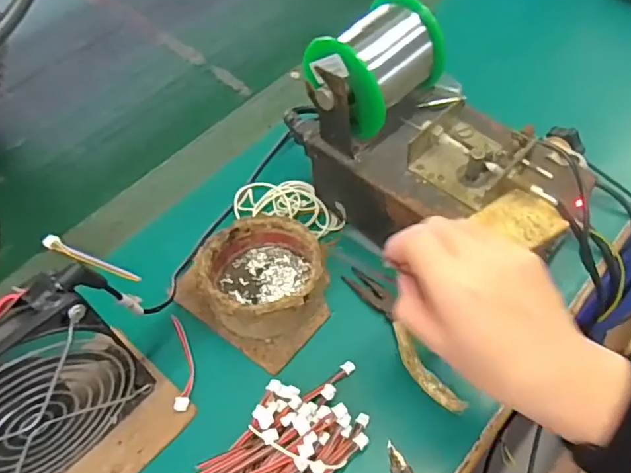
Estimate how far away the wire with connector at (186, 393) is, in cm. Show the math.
Opposite edges: (178, 319), (181, 412)
Physical size ≈ 6.4 cm
Size in pixels = √((181 − 178)² + (412 − 319)²) = 93 px
Focal length ≈ 530 px
Distance from the camera = focal length × physical size ÷ size in pixels = 530 × 6.4 ÷ 93 = 36.5 cm
